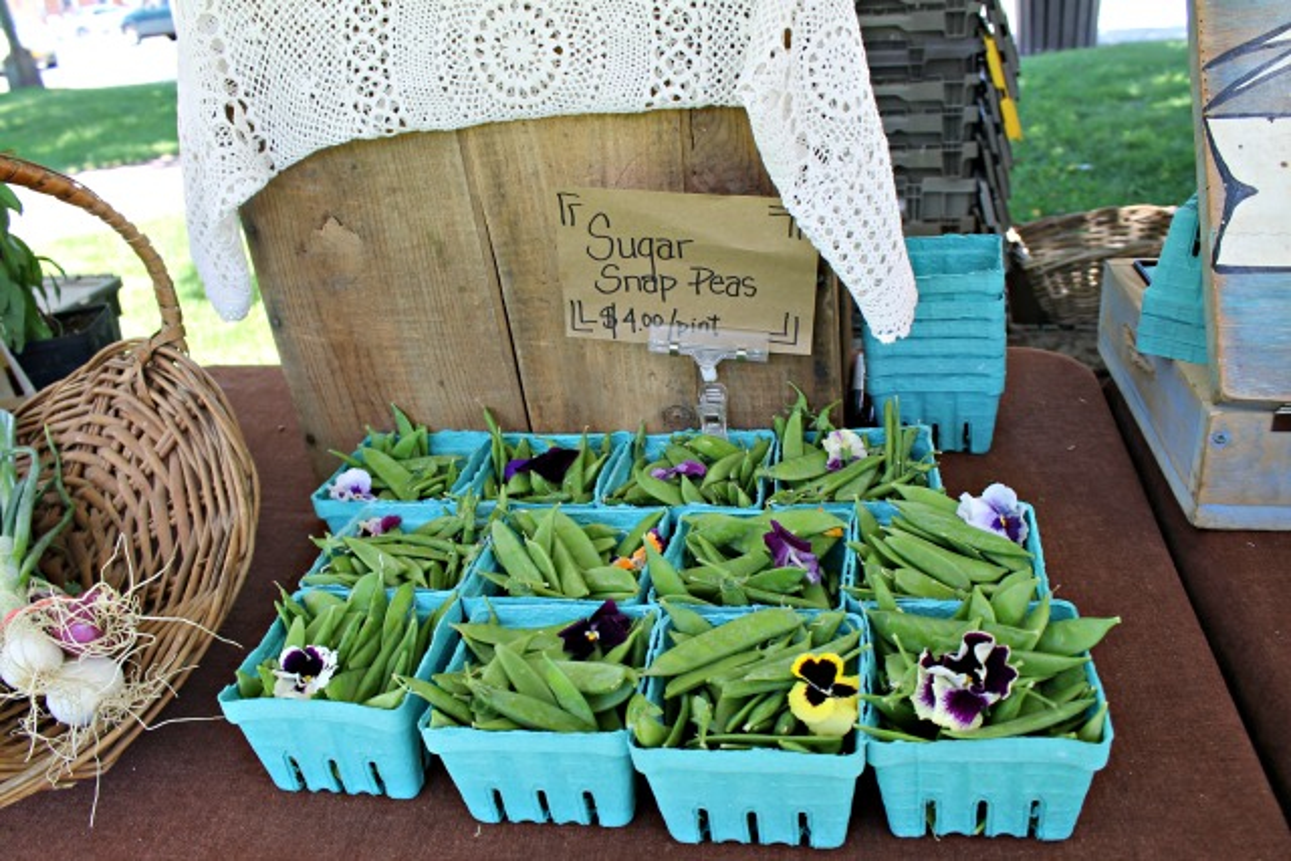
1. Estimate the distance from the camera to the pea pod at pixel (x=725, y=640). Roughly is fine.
84 cm.
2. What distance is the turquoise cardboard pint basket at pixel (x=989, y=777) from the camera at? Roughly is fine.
79 cm.
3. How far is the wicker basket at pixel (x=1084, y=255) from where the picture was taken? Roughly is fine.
163 cm.
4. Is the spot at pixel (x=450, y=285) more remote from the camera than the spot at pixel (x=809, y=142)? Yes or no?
Yes.
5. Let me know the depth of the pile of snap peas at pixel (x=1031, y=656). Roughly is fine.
82 cm.
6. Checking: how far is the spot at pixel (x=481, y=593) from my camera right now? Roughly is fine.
92 cm.
